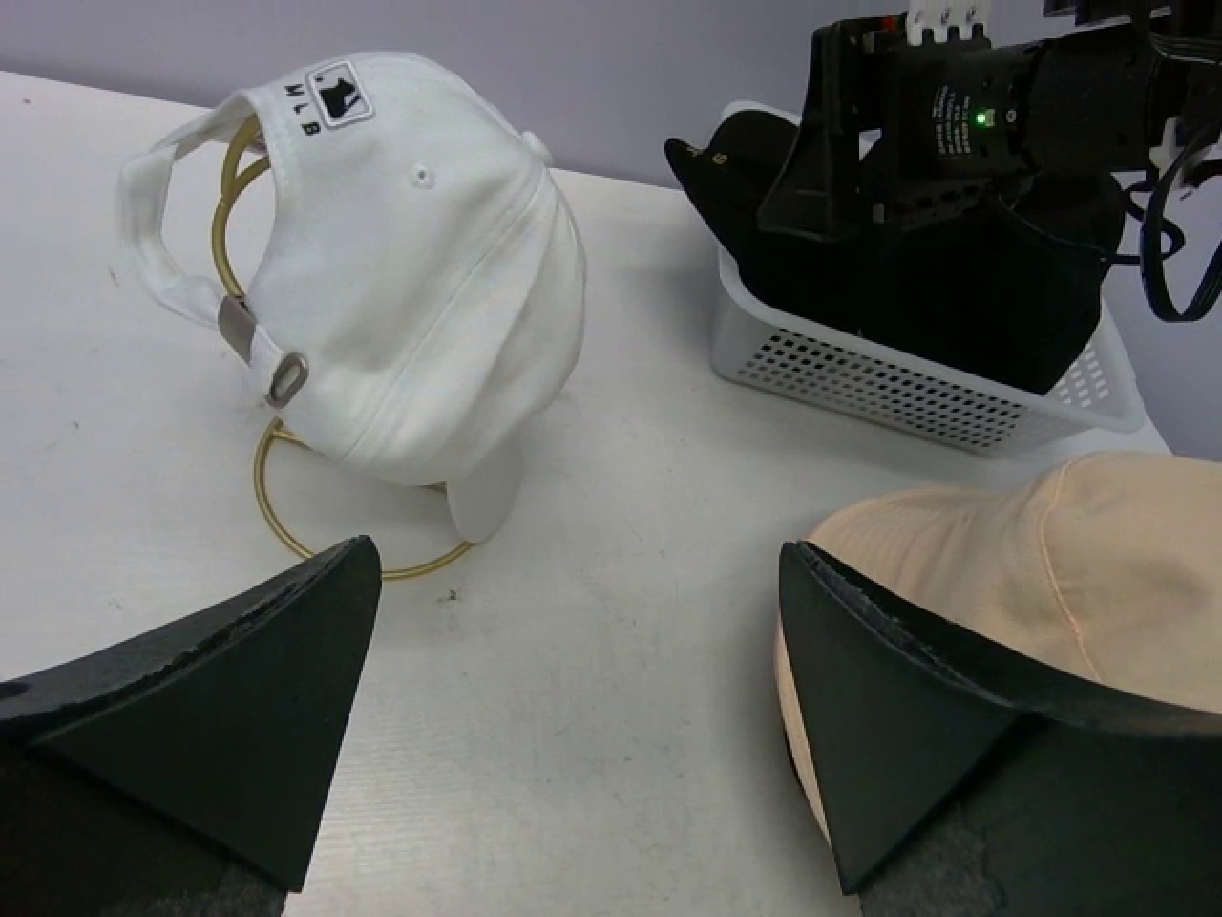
Find the true width of the white cap near [417, 287]. (Unit: mm) A rough figure will do. -> 163mm
Which is closer: the tan hat, the white basket? -> The tan hat
i need the depth for the white cap near [417, 287]
(Unit: mm) A rough figure will do. -> 263mm
